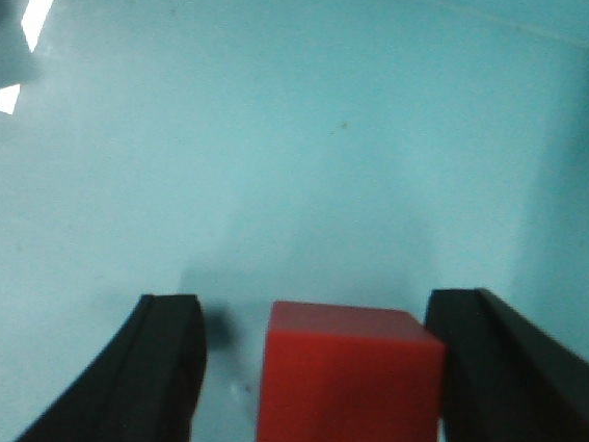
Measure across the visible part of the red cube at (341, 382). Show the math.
Physical size ~ 3.4 cm
Opposite edges: (263, 376), (440, 390)
Size in the image = sqrt((440 - 263)**2 + (390 - 376)**2) = 178 px
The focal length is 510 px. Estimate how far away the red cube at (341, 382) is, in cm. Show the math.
Distance from the camera = focal length * physical size / size in the image = 510 * 3.4 / 178 = 9.7 cm
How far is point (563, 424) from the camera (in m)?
0.071
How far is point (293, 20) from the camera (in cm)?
14.3
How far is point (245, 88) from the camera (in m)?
0.141
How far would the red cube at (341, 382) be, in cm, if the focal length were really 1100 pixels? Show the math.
Distance from the camera = focal length * physical size / size in the image = 1100 * 3.4 / 178 = 21.0 cm
